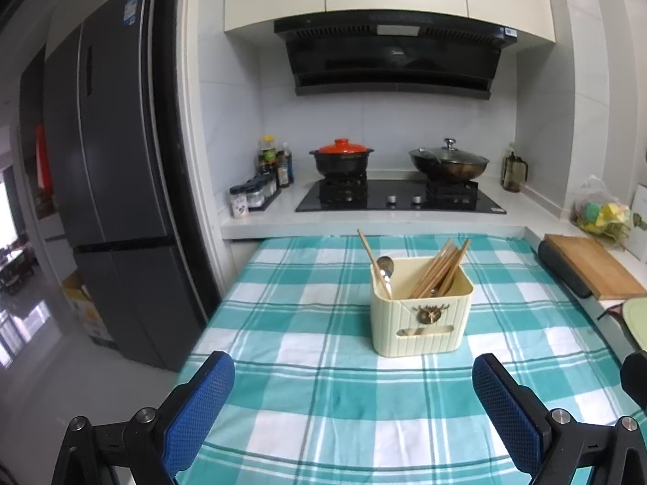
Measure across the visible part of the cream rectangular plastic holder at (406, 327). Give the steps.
Physical size ≈ 16.0 cm
Edges: (370, 308), (471, 304)
Apparent size = √((471 − 370)² + (308 − 304)²) = 101 px
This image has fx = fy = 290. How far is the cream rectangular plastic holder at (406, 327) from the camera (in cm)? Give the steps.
Depth = focal length × physical size ÷ apparent size = 290 × 16.0 ÷ 101 = 45.9 cm
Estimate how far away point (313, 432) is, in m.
0.35
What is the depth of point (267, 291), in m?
0.65
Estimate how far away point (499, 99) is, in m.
1.06
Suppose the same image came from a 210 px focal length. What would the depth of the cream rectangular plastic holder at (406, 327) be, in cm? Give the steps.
Depth = focal length × physical size ÷ apparent size = 210 × 16.0 ÷ 101 = 33.3 cm
